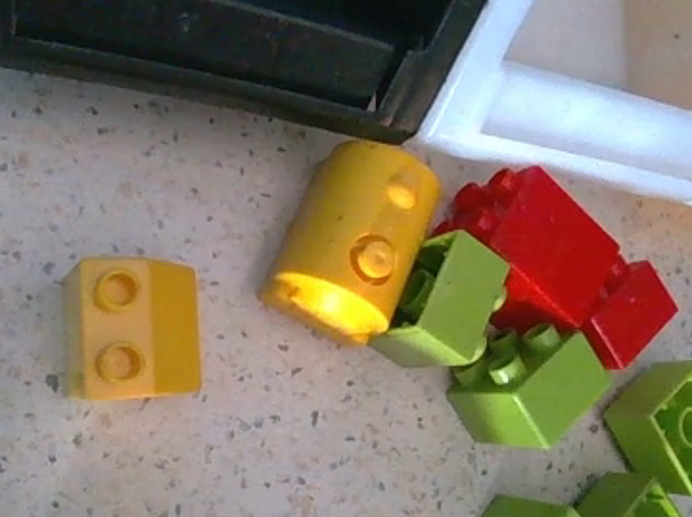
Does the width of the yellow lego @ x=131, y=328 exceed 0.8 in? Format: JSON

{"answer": true}

